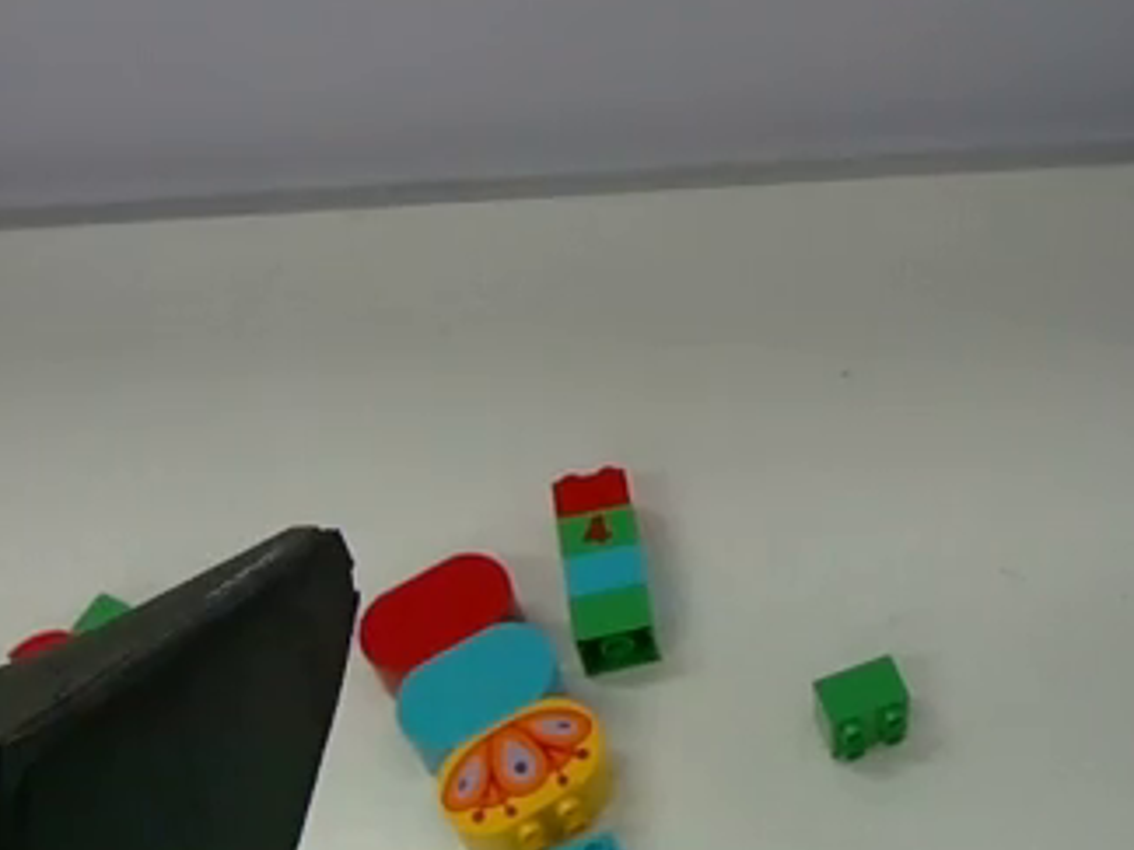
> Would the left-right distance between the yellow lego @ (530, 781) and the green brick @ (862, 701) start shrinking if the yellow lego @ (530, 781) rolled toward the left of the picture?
No
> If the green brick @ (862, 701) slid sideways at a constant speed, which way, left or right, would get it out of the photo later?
Left
